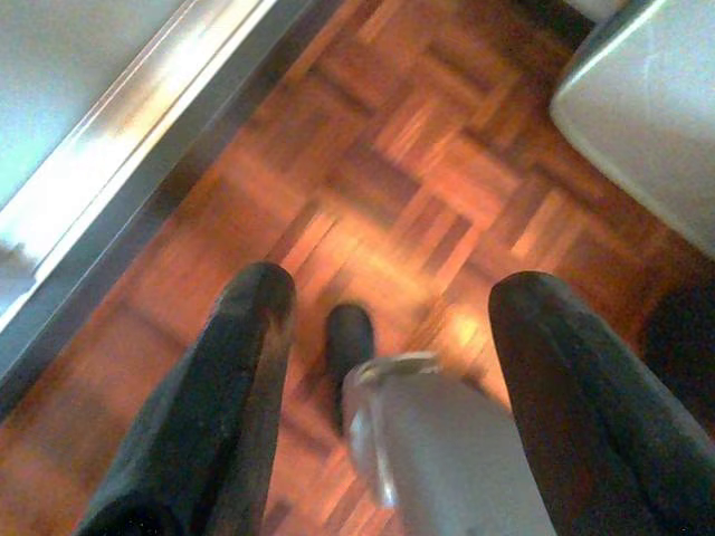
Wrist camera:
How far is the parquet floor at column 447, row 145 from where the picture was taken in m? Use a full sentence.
From the lens, the parquet floor at column 447, row 145 is about 0.690 m away.

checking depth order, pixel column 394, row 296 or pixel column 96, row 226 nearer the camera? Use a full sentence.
Pixel column 394, row 296 and pixel column 96, row 226 differ in depth, and the closer of them is pixel column 96, row 226.

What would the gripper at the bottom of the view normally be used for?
It is used for grasping and holding things.

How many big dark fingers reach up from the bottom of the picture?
Two big fingers

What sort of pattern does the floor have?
Wooden strips in alternating squares

